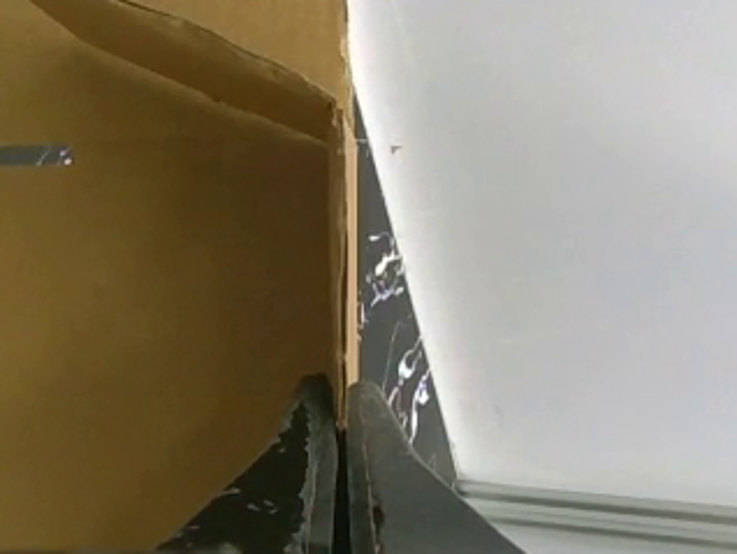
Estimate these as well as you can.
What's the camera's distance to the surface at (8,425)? Around 0.191 m.
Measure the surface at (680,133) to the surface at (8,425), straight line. Somewhere around 0.488 m.
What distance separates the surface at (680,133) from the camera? Roughly 0.577 m.
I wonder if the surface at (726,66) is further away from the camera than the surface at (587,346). no
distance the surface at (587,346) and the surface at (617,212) approx 0.128 m
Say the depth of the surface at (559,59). Somewhere near 0.571 m.
